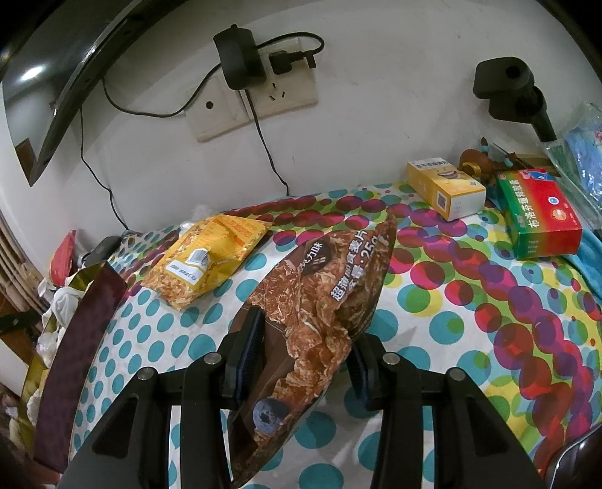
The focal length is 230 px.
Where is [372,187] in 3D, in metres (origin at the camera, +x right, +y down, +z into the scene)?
(0.089, -0.084, 0.270)

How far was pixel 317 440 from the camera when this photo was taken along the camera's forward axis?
0.097 m

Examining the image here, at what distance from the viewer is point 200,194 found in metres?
0.331

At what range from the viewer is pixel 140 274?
29.2 cm

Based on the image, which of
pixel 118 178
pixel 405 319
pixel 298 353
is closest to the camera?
pixel 298 353

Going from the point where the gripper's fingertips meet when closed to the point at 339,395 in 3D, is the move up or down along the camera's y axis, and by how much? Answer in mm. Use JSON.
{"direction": "down", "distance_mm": 44}

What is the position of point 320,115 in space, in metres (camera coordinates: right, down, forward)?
(0.022, -0.159, 0.229)

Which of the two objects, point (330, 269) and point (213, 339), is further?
point (213, 339)

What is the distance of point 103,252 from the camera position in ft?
1.267

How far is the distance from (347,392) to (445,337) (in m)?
0.069

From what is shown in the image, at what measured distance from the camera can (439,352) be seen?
4.41 inches

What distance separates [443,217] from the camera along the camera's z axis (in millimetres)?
194

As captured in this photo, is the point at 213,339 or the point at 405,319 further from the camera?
the point at 213,339

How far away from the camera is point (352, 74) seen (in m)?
0.188

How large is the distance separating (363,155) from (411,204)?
85 mm

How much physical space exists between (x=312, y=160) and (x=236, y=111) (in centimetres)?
11.4

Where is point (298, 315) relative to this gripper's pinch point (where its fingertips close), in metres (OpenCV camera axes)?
(-0.002, -0.015, -0.049)

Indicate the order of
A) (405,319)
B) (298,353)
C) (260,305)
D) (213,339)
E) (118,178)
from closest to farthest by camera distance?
1. (298,353)
2. (260,305)
3. (405,319)
4. (213,339)
5. (118,178)

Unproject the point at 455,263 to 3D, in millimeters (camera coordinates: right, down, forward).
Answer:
(121, 7, 153)

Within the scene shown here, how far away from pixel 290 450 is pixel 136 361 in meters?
0.178

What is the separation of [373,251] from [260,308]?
2.18 inches

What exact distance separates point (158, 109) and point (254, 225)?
0.234 meters

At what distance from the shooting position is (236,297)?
0.198m

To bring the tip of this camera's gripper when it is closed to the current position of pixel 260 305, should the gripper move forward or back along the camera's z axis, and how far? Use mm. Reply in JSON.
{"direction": "back", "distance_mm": 23}

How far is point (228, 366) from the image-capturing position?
0.229ft

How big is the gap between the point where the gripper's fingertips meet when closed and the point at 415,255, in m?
0.108

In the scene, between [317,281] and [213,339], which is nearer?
[317,281]
